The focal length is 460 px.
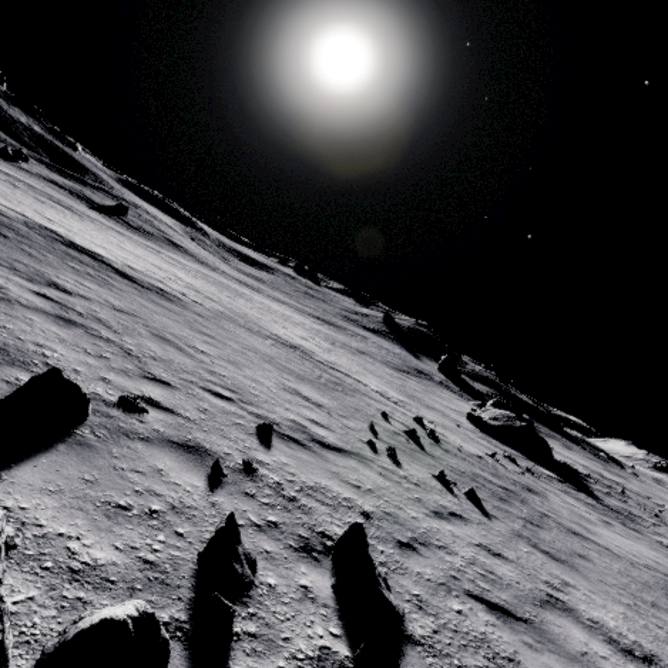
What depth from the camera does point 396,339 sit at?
7679 cm

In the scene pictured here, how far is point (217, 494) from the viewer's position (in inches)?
204

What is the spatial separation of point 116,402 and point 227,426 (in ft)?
5.51

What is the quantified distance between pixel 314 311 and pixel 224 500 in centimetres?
5997

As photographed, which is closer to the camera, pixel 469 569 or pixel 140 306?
pixel 469 569

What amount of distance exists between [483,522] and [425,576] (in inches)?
155

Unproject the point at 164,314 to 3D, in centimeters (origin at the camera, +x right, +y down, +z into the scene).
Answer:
(-467, -61, 1327)

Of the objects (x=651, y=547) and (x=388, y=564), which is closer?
(x=388, y=564)

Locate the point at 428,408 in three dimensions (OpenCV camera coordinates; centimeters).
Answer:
(572, 435, 2728)

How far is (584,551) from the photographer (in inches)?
427

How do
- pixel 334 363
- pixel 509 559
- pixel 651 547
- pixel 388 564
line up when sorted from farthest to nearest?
pixel 334 363 → pixel 651 547 → pixel 509 559 → pixel 388 564

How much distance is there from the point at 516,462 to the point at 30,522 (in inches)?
934

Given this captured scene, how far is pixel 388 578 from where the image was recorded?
206 inches

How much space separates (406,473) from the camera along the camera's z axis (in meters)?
9.76

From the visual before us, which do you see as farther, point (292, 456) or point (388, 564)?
point (292, 456)

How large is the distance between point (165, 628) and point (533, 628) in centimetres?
468

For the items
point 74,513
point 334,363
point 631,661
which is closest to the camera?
point 74,513

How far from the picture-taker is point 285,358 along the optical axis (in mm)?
16506

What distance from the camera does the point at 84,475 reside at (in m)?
4.41

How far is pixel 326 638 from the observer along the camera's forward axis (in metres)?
3.87

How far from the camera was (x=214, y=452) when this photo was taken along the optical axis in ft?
20.3

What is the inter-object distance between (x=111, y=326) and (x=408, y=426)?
9843 mm

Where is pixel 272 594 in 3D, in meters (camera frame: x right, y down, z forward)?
(-0.48, 2.14, 4.07)
